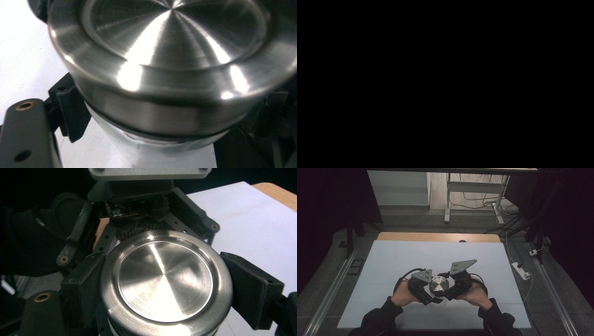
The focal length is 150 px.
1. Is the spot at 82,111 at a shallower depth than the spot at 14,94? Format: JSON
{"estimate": true}
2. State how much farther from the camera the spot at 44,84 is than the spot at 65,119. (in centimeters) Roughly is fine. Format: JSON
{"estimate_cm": 16}
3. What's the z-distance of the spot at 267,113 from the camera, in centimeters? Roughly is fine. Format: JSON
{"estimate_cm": 7}
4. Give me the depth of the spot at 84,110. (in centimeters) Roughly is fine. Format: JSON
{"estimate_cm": 9}
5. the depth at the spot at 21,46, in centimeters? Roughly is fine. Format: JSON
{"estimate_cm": 27}
